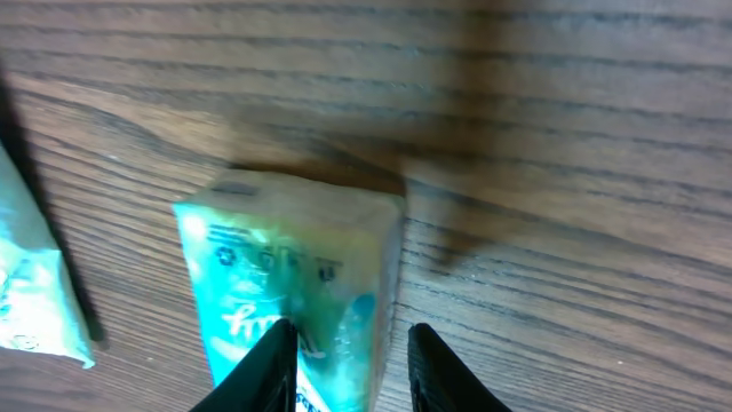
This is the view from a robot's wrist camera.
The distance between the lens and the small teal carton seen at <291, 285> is 85 mm.
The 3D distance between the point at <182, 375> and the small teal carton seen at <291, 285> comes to 117 mm.
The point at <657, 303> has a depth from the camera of 94 mm.
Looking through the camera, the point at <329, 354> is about 89 mm away.
